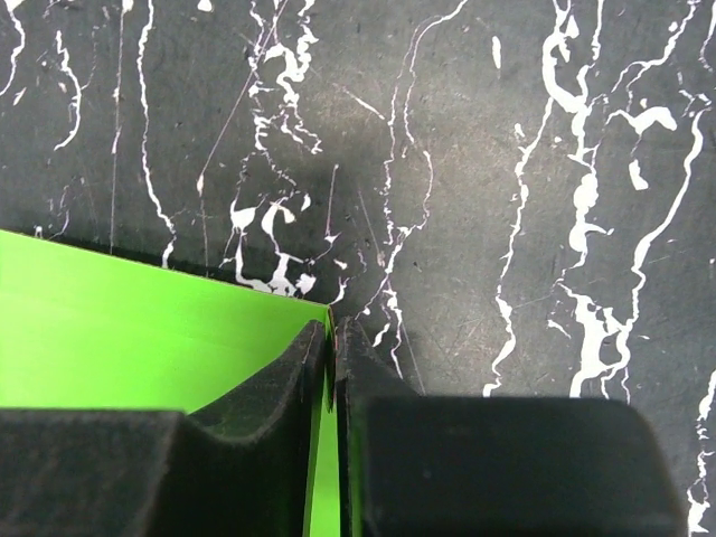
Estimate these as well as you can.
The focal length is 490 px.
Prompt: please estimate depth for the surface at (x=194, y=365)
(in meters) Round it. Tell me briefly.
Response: I'd say 0.18 metres.

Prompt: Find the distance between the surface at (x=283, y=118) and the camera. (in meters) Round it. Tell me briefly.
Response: Looks like 0.17 metres.

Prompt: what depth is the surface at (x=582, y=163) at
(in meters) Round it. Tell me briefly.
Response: 0.18 metres or so.

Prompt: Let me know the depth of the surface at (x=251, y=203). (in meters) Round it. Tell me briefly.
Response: Looks like 0.18 metres.

